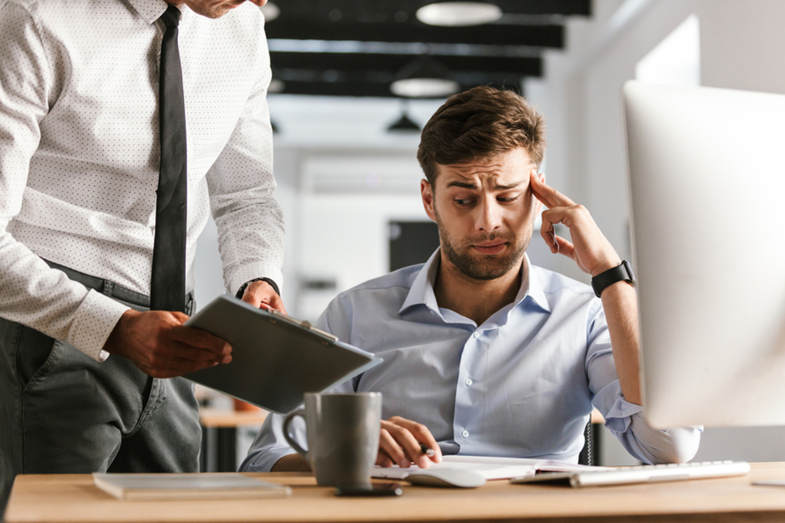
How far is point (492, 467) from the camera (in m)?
1.075
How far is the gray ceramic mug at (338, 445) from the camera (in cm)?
88.5
